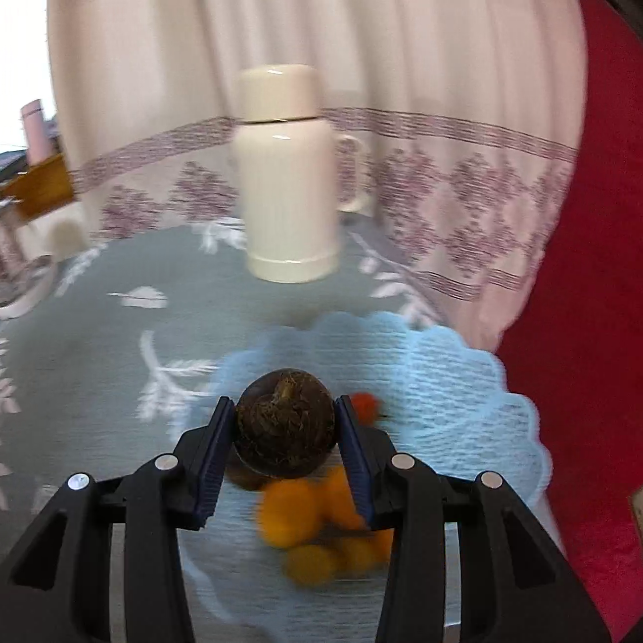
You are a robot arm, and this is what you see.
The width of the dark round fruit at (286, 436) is 0.035 meters.
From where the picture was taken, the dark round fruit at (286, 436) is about 0.100 meters away.
